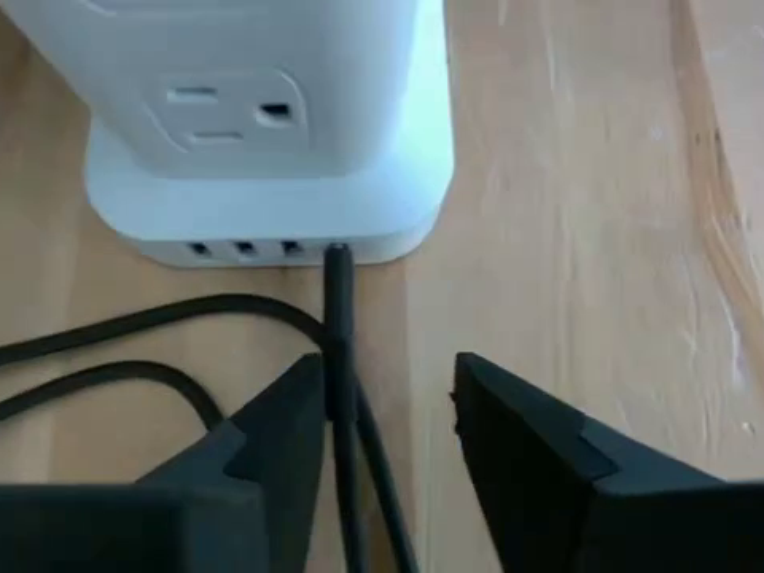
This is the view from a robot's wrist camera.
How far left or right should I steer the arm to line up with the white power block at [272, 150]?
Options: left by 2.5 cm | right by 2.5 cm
left by 2.5 cm
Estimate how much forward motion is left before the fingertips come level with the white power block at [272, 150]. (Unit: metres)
0.007 m.
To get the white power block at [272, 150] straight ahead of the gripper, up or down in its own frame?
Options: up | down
up
